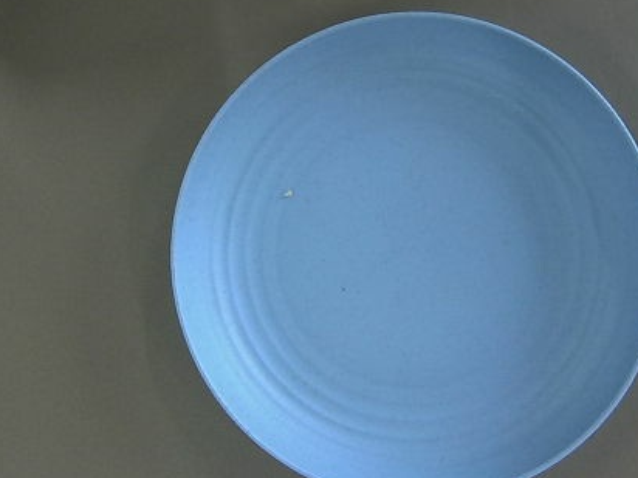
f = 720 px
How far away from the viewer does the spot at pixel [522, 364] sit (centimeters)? around 34.8 cm
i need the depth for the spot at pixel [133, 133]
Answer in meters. around 0.371 m
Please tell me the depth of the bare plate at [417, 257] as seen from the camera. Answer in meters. around 0.355 m
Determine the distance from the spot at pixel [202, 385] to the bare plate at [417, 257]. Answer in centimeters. around 12.5 cm
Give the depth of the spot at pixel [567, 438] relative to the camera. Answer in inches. around 13.1 in
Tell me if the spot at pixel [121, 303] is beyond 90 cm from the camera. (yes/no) no
